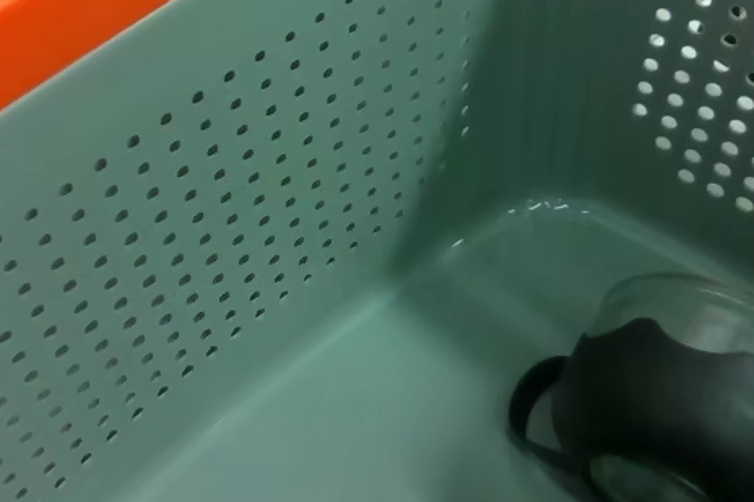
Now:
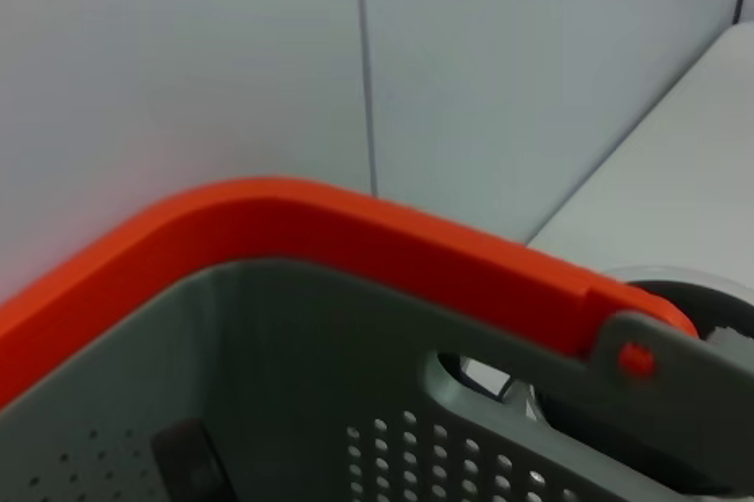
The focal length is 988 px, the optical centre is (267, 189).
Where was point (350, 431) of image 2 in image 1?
[660, 13]
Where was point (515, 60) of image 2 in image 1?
out of view
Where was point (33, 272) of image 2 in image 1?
out of view
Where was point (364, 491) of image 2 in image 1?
[655, 88]
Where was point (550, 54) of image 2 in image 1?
out of view
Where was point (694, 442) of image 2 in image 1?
out of view
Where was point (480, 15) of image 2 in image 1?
out of view
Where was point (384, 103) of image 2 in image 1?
out of view
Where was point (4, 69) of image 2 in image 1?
out of view
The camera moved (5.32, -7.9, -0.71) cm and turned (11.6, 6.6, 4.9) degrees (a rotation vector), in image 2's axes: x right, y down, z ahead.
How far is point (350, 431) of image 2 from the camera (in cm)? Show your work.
Same point in image 1: (660, 13)
Lens distortion: small
Corrected for the turn = (660, 13) rotated by (-11.6, -6.6, -4.9) degrees = (521, 191)
Disparity in y = 191 - 431 = -240 px
Pixels from centre = 191 - 189 = 2 px
Depth = (focal length × move down - pixels from centre × move ahead) / disparity = (988 × (-7.9) - 2 × (-0.71)) / (-240) = (-7805.2 - (-1.42)) / (-240) = -7803.78 / (-240) = 32.5 cm
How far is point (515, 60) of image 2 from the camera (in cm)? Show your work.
Same point in image 1: out of view, so can't triangulate
Depth by eye ≈ 43.5 cm
